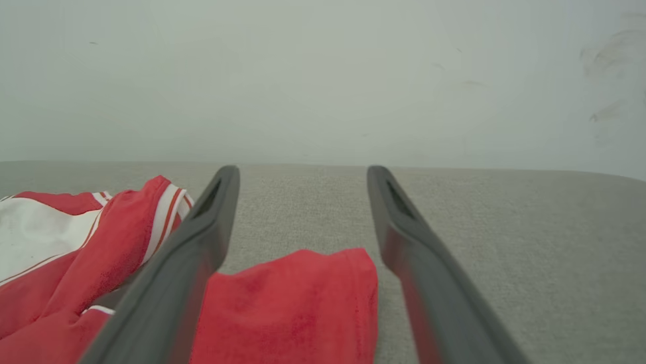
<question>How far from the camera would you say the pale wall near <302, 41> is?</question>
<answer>50.3 cm</answer>
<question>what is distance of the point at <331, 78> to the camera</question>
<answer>52.9 cm</answer>
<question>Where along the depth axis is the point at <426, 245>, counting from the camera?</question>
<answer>7.9 cm</answer>
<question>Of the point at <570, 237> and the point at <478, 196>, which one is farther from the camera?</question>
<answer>the point at <478, 196></answer>
